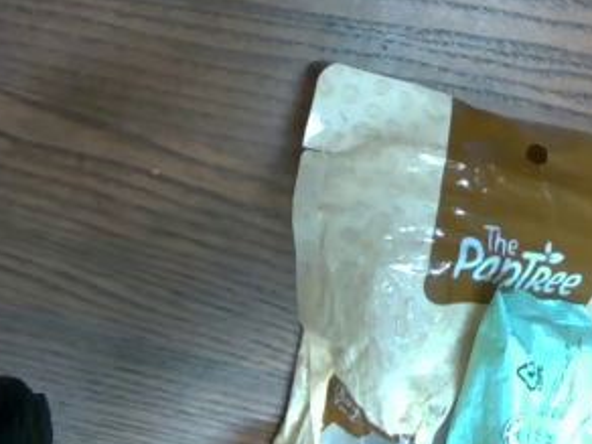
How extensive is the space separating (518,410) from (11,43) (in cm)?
19.1

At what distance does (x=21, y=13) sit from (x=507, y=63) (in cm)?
15.8

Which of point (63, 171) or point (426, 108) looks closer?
point (426, 108)

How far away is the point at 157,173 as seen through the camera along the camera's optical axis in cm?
22.4

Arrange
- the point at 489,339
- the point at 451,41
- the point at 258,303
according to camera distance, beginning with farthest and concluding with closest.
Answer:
the point at 258,303 > the point at 451,41 > the point at 489,339

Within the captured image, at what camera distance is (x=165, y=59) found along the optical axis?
0.703 ft

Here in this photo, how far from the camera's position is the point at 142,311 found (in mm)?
237

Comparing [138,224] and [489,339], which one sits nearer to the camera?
[489,339]

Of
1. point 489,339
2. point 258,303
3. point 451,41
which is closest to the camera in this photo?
point 489,339

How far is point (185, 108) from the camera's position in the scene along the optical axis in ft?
0.717

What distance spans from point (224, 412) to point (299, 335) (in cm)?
4.1

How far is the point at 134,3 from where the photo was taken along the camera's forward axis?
0.209 metres

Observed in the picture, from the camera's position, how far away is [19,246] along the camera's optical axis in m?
0.229

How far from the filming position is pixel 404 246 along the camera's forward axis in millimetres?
195

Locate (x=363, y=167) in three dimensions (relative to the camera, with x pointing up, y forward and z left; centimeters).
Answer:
(1.7, 19.8, -2.1)

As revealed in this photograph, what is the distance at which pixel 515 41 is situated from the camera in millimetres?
216

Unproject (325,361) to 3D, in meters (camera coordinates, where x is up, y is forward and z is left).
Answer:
(-0.047, 0.225, -0.010)

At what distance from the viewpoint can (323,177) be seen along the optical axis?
0.199m

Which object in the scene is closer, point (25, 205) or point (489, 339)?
point (489, 339)

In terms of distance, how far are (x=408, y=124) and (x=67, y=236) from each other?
11.9cm

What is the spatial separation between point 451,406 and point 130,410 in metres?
0.116

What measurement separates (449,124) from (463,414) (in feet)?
0.293

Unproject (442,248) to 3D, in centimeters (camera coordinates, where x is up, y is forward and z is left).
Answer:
(-0.8, 19.6, -4.4)
